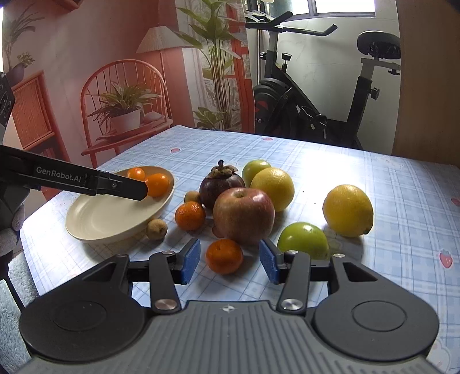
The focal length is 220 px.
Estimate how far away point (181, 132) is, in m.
0.627
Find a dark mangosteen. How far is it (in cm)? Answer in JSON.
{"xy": [222, 184], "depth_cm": 25.9}
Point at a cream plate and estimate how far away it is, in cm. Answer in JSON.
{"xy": [106, 215], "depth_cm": 30.9}
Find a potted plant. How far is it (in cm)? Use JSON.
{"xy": [124, 115], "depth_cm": 84.4}
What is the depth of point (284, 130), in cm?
120.7
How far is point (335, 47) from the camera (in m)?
0.932
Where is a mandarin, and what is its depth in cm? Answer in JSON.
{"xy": [190, 215], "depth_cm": 25.1}
